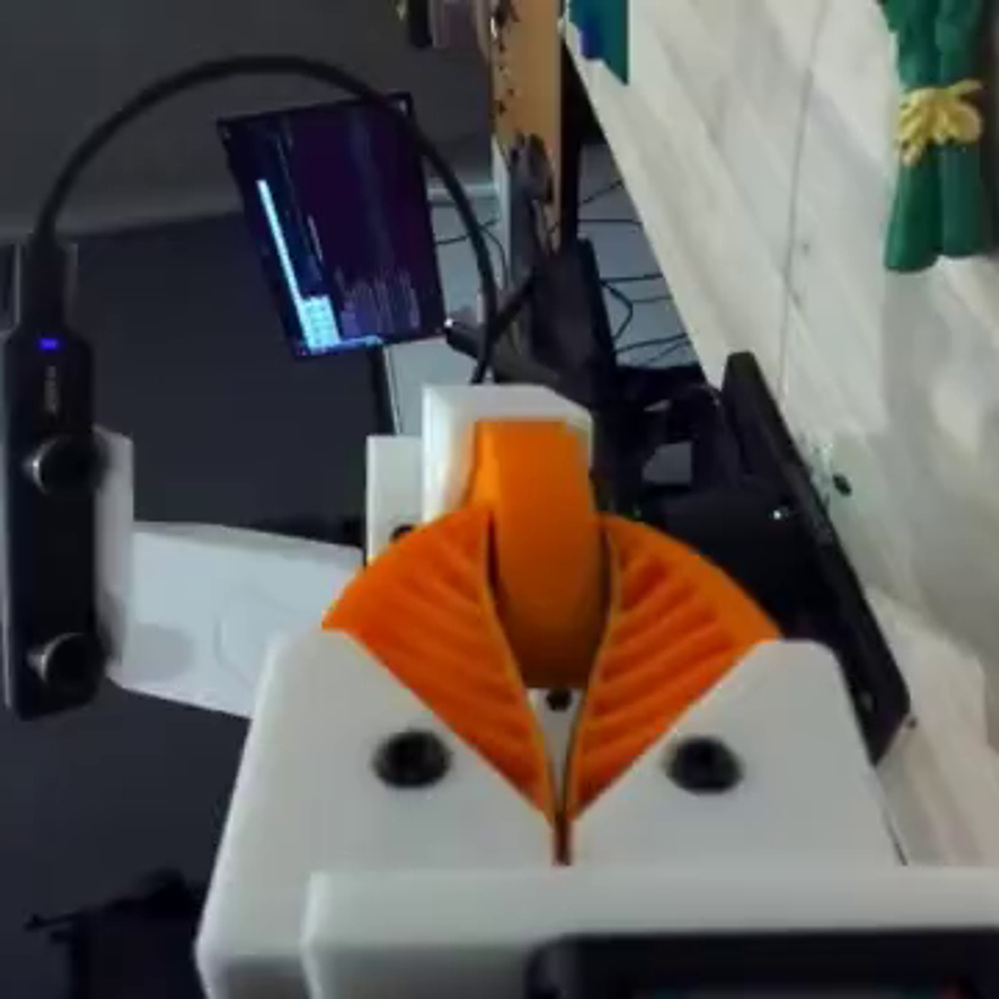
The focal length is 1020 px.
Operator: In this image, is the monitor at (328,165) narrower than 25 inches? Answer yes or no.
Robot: Yes
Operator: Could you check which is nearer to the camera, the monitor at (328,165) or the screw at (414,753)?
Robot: The screw
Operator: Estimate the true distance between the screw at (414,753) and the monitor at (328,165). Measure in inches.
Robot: 80.6 inches
